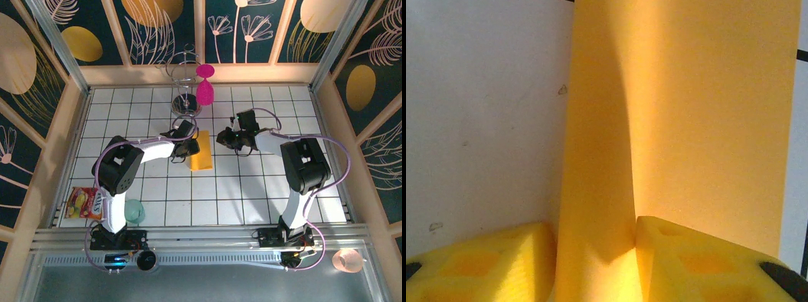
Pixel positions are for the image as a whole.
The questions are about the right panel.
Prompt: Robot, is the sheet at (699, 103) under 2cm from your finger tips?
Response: No.

